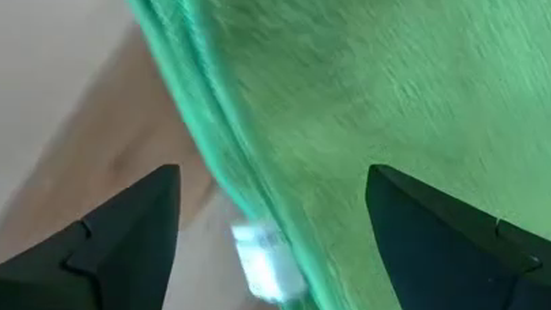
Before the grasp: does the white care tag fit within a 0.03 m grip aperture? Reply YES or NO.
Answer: YES
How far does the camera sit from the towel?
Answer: ~0.130 m
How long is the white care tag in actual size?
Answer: ~0.024 m
